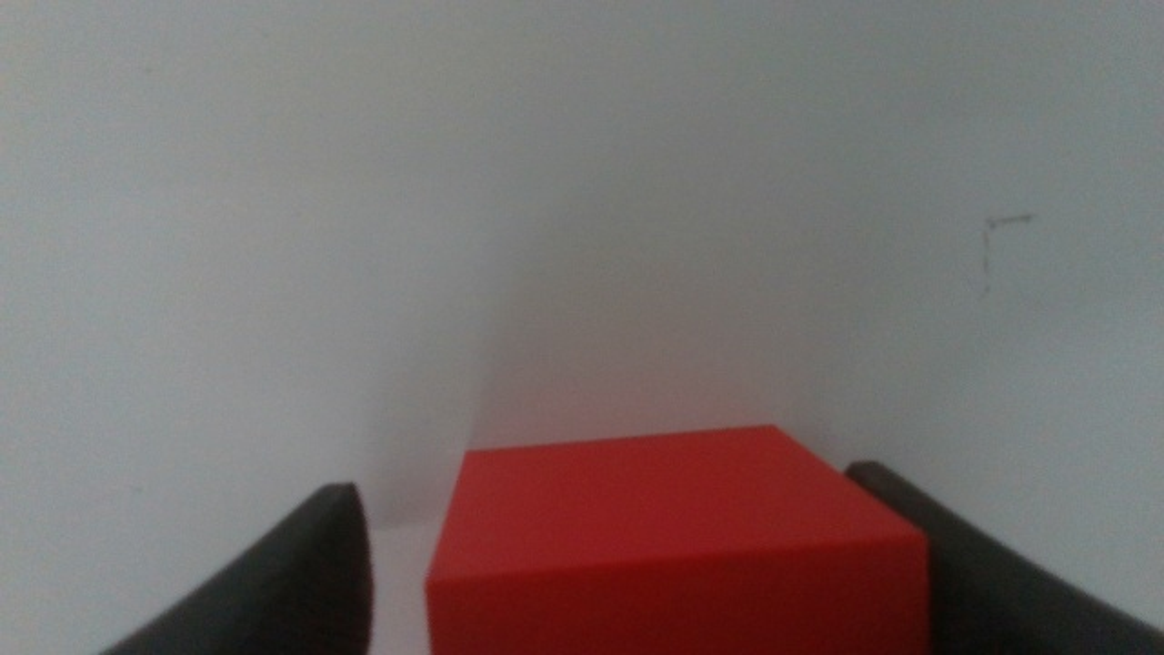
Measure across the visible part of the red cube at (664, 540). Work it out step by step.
Real span ~ 5.6 cm
Edges: (441, 540), (924, 540)
Span in the image = 924 - 441 = 483 px
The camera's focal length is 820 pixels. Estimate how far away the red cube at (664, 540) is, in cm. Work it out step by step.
Distance from the camera = focal length * real span / span in the image = 820 * 5.6 / 483 = 9.5 cm
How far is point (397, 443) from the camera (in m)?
0.14
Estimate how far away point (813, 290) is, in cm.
14.7
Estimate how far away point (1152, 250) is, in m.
0.15
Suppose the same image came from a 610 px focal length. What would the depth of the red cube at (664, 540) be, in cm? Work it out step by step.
Distance from the camera = focal length * real span / span in the image = 610 * 5.6 / 483 = 7.1 cm
